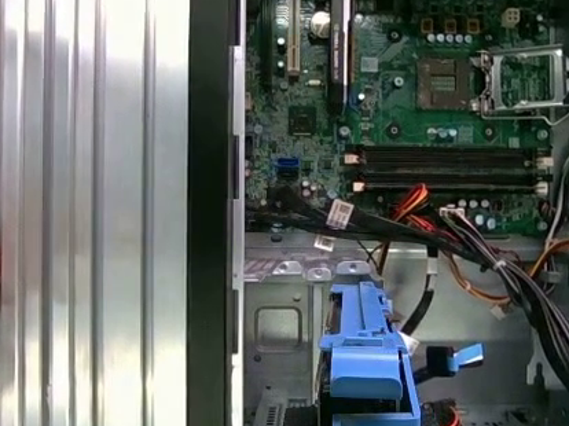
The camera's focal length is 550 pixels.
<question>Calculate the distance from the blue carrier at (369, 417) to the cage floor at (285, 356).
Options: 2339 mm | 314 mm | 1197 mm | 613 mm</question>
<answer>314 mm</answer>
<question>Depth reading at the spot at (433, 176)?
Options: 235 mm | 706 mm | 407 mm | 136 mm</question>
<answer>407 mm</answer>
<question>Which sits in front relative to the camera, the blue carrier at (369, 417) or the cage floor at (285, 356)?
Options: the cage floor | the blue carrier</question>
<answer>the blue carrier</answer>
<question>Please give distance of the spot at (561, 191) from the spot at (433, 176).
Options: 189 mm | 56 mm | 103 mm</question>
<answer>103 mm</answer>
